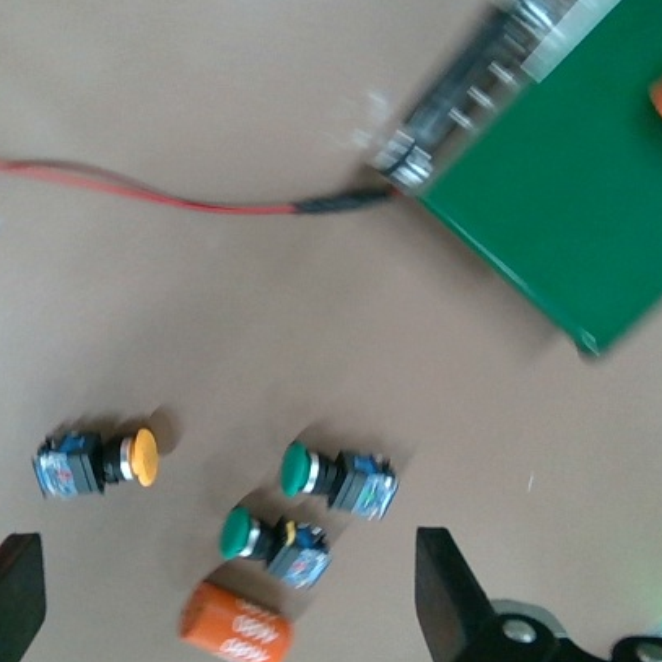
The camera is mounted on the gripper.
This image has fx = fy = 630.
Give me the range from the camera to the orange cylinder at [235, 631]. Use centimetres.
47.7 cm
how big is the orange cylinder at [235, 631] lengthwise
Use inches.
3.4 in
